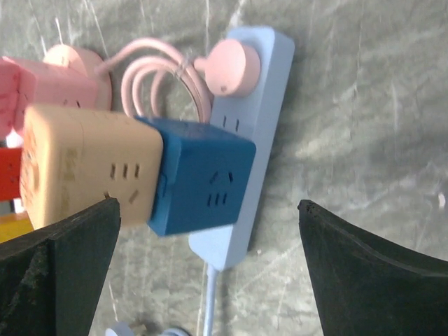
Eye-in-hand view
In an unmirrored copy of the camera image, which side of the beige cube adapter would the blue cube near (206, 160) appear on: left or right?
Answer:
Right
If a visual-servo error is the blue cube near (206, 160)'s pixel position minus the beige cube adapter's, does the x part of that error point left or right?
Answer:
Right
